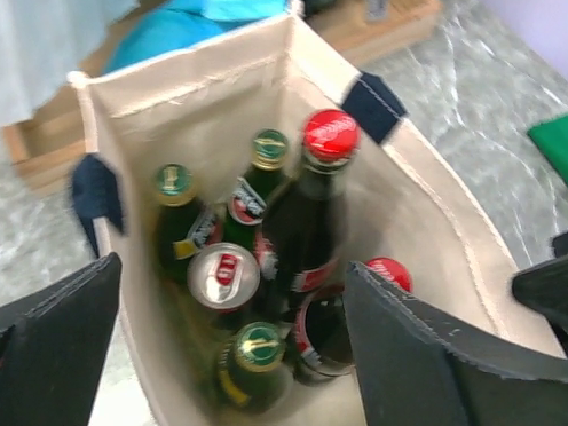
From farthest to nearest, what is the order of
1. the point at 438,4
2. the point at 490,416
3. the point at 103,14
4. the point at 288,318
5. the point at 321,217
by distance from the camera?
the point at 438,4 → the point at 103,14 → the point at 288,318 → the point at 321,217 → the point at 490,416

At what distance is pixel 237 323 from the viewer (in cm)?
36.2

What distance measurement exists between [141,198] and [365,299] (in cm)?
22.5

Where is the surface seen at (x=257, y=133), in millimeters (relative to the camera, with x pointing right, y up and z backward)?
(-22, 63, -357)

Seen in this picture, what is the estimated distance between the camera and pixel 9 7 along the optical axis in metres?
0.32

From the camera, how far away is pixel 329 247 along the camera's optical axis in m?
0.29

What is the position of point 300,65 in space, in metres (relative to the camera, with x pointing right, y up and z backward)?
(0.010, 0.095, -0.291)

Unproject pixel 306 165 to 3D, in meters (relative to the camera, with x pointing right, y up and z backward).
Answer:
(0.011, 0.024, -0.230)

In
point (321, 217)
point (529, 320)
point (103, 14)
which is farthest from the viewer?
point (103, 14)

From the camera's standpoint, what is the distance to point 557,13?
0.65 m

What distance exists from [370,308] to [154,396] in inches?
4.76

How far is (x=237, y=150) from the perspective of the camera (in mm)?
373

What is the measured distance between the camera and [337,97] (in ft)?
0.92

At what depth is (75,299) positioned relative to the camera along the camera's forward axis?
0.11 meters

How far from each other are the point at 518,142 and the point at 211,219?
0.43m

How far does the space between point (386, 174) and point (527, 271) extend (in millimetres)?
114

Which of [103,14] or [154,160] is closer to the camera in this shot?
[154,160]

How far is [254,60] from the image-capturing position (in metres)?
0.29

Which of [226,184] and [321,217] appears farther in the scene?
[226,184]

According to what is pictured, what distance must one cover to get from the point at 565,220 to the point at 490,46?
0.903 ft

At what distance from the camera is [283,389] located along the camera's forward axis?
336mm

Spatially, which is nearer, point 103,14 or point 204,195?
point 204,195

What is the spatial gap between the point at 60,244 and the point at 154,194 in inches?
8.24
